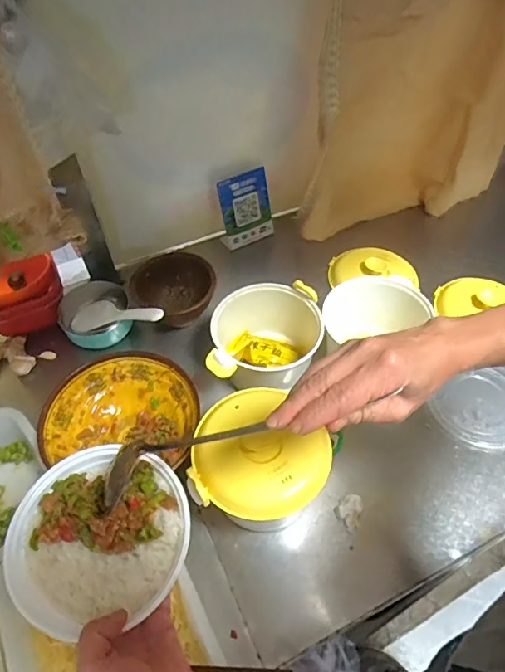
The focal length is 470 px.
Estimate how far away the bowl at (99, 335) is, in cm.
86.4
